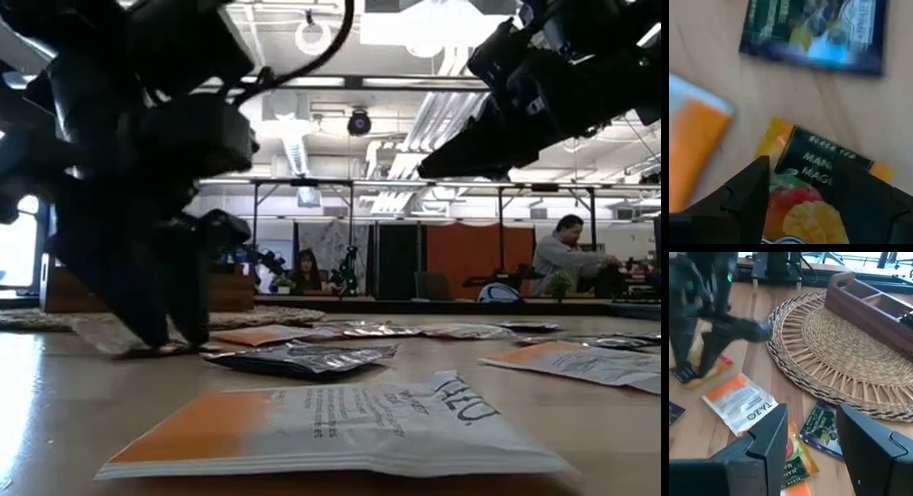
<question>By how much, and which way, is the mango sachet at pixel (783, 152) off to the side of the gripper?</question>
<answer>1.1 centimeters to the left</answer>
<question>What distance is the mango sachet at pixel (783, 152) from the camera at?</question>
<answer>around 10.9 centimeters</answer>
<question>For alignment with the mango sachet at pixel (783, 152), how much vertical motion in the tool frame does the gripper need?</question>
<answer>0.8 centimeters up</answer>
